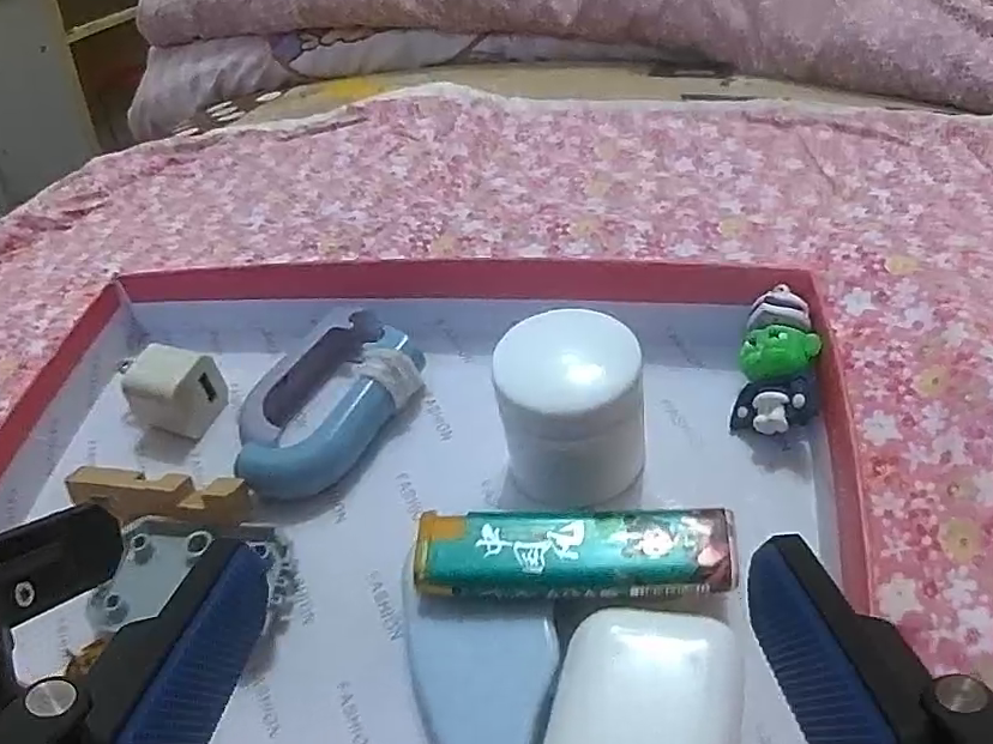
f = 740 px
Turn the picture a full 360 degrees. Is the green figurine now to the right or left of the teal lighter?
right
Which of the white jar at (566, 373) or the teal lighter survives longer if the picture is cropped downward from its top?
the teal lighter
If the left half of the photo were blacked out, could you still see the green figurine?
yes
Turn the image a quarter turn counterclockwise. Which of the teal lighter or the green figurine would then be further left?
the green figurine
